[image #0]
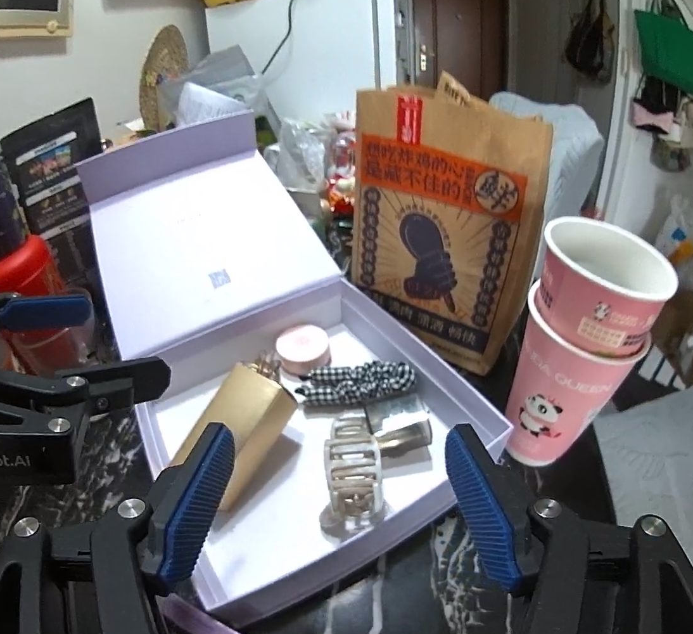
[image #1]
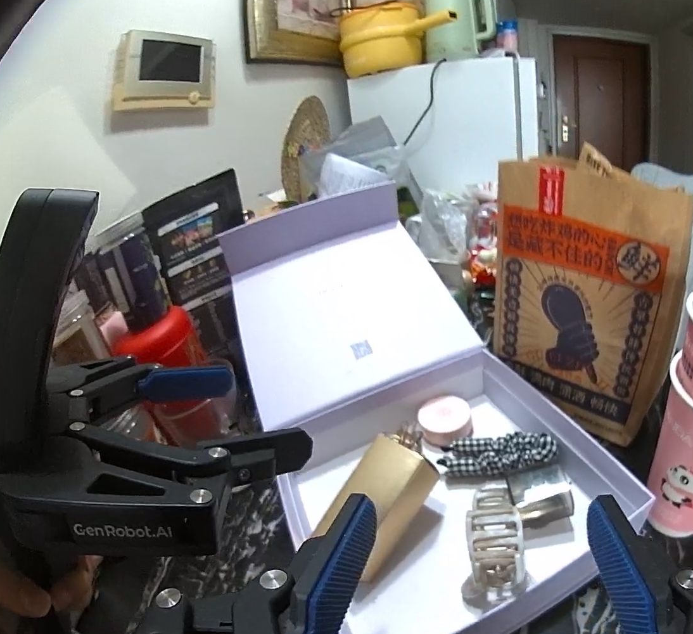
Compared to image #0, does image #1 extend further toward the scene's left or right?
left
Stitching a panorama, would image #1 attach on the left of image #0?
yes
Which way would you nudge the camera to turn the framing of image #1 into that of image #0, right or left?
right
